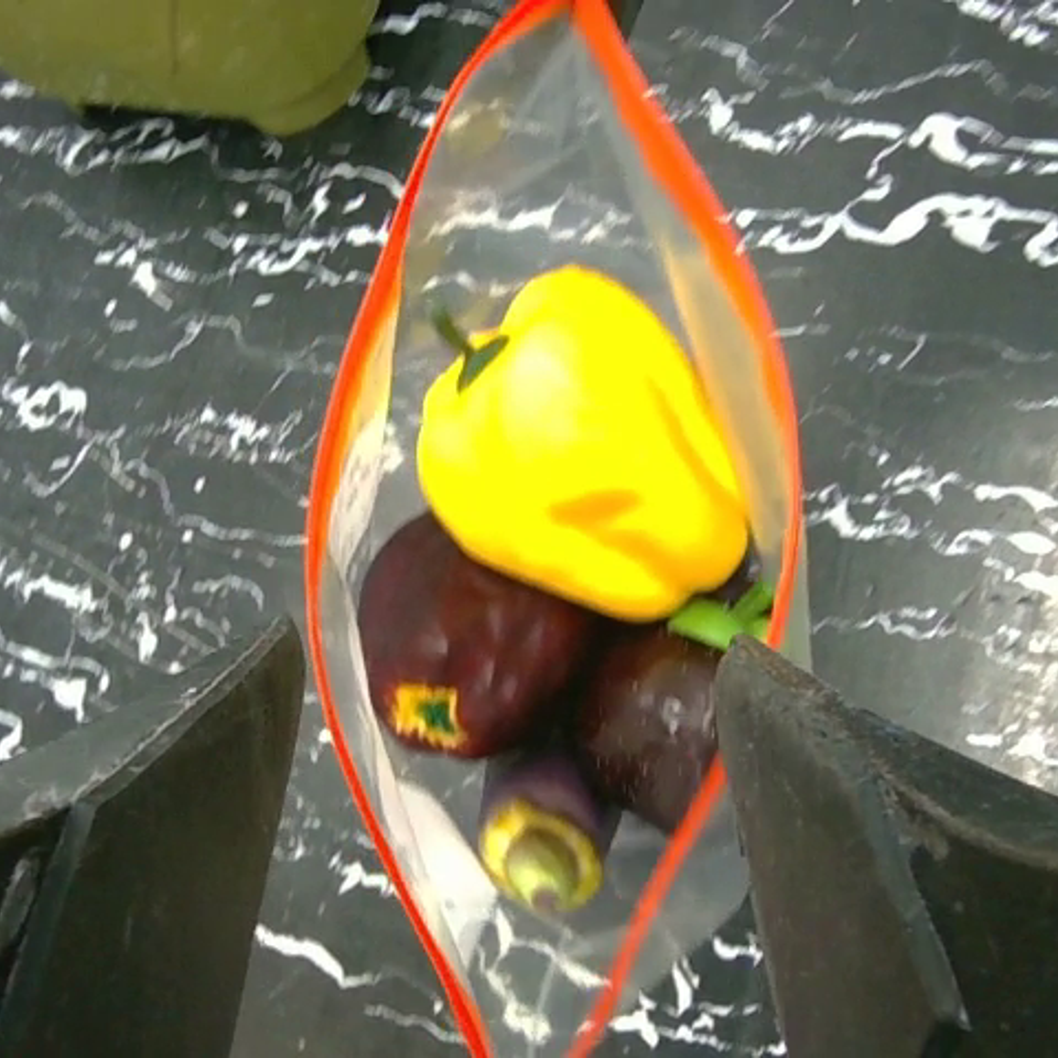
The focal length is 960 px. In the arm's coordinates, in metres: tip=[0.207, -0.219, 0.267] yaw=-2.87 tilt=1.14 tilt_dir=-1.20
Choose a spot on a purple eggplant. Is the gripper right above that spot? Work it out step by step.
Purple eggplant: pixel (477, 644)
Spot straight below the gripper: (603, 714)
Error right in the image ≈ -0.030 m
Error up in the image ≈ 0.017 m
Image right, in the arm's axes = (cos(yaw), sin(yaw)) = (cos(-2.87), sin(-2.87)) = (-0.963, -0.268)
Image up, in the arm's axes = (-sin(yaw), cos(yaw)) = (0.268, -0.963)
Move = error right × image right + error up × image up = -0.030 × (-0.963, -0.268) + 0.017 × (0.268, -0.963) = (0.033, -0.008) m
Target = tip + move = (0.207, -0.219) + (0.033, -0.008) = (0.240, -0.227) m
Length of the move = √(0.033² + (-0.008)²) = 0.034 m
Lined up (within 0.02 m)? 0.034 ≥ 0.02, so no
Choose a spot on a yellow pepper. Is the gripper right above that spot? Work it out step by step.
Yellow pepper: pixel (576, 468)
Spot straight below the gripper: (603, 714)
Error right in the image ≈ 0.001 m
Error up in the image ≈ 0.054 m
Image right, in the arm's axes = (cos(yaw), sin(yaw)) = (cos(-2.87), sin(-2.87)) = (-0.963, -0.268)
Image up, in the arm's axes = (-sin(yaw), cos(yaw)) = (0.268, -0.963)
Move = error right × image right + error up × image up = 0.001 × (-0.963, -0.268) + 0.054 × (0.268, -0.963) = (0.014, -0.052) m
Target = tip + move = (0.207, -0.219) + (0.014, -0.052) = (0.221, -0.271) m
Length of the move = √(0.014² + (-0.052)²) = 0.054 m
Lined up (within 0.02 m)? 0.054 ≥ 0.02, so no
